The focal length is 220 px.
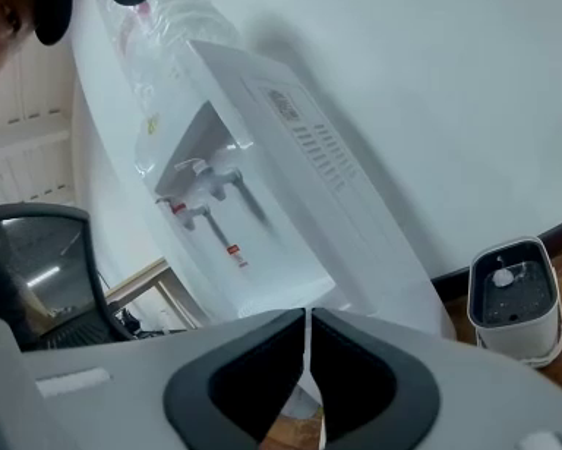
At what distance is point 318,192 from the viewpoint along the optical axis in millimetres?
278

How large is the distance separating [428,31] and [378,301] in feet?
2.002

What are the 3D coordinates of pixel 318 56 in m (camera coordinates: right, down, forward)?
(0.092, -0.471, 0.510)

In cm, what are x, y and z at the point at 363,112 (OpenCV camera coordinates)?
(21.7, -30.3, 51.8)

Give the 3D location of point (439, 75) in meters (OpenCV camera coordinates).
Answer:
(0.374, -0.357, 0.375)

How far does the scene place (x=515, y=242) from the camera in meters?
0.355

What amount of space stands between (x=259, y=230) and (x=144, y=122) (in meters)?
0.276

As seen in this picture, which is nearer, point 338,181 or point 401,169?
point 338,181

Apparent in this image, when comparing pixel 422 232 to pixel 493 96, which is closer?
pixel 493 96

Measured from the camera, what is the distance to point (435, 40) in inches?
13.41

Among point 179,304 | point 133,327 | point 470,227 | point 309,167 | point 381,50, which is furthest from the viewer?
point 133,327

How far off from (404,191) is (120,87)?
3.682ft

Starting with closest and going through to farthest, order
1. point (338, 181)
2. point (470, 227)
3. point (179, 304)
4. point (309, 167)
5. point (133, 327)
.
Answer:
point (309, 167) → point (338, 181) → point (470, 227) → point (179, 304) → point (133, 327)

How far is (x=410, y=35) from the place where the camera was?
0.367 metres

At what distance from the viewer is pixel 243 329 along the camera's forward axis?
0.293ft

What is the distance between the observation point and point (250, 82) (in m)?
0.281

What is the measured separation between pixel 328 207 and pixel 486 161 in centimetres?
47.7

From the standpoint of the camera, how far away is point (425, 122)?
17.49 inches

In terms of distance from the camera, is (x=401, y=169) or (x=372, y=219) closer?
(x=372, y=219)

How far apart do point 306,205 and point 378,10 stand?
572mm

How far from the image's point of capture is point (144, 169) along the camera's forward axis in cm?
39.7

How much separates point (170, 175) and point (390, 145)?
20.56 inches

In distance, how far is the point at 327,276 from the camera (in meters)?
0.298
